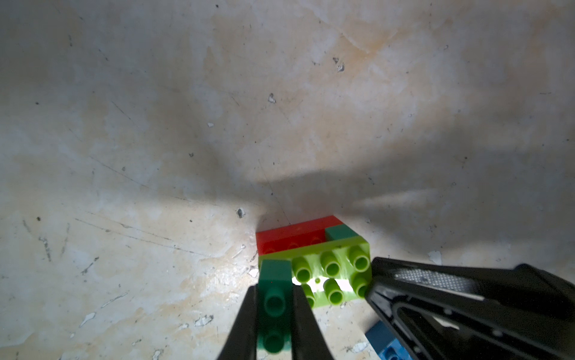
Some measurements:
The z-distance from the camera to the red brick at pixel 296,233 is 13.8 centimetres.
Measured at the fingertips, my distance to the small dark green brick at pixel 273,304 is 1.7 centimetres.
Taken left-right from the claw, the lime brick at pixel 329,271 is located 2.8 centimetres to the right.
